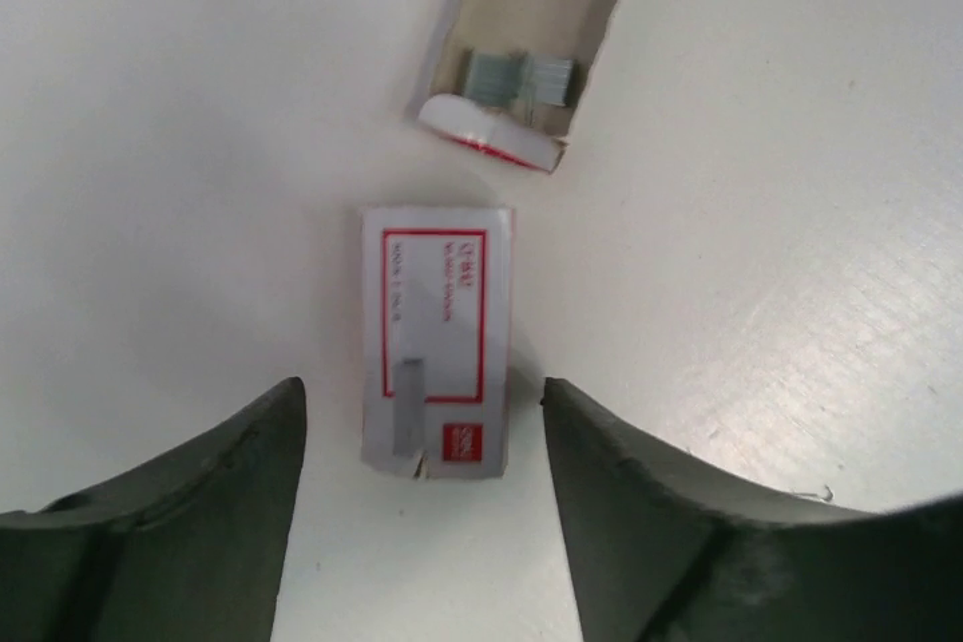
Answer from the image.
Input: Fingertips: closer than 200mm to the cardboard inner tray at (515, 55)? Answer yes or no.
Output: yes
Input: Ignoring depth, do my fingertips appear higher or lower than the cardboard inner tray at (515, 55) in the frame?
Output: lower
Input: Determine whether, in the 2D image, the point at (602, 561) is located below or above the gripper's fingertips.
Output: below
